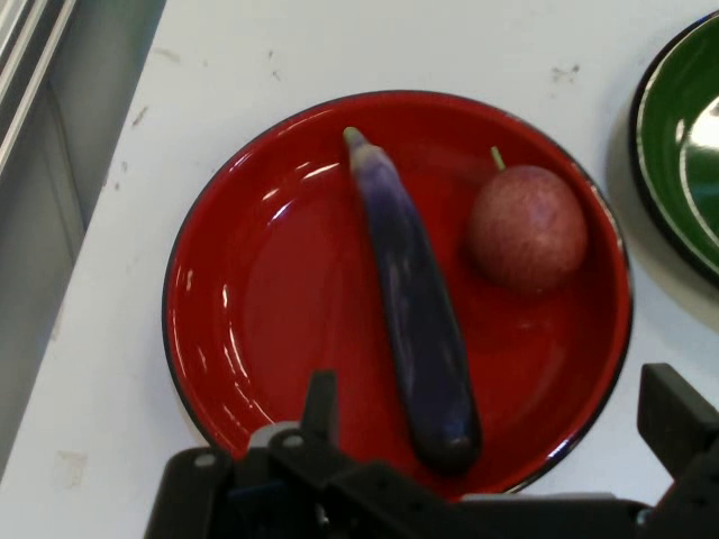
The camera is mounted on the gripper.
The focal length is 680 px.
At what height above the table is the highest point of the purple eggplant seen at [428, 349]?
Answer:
4.1 centimeters
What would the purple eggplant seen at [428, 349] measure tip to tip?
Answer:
17.7 centimeters
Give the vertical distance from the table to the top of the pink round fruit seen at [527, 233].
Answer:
6.1 centimeters
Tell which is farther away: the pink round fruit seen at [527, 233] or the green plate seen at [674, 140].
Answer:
the green plate
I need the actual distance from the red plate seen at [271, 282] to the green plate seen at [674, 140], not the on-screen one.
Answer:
24.8 centimeters
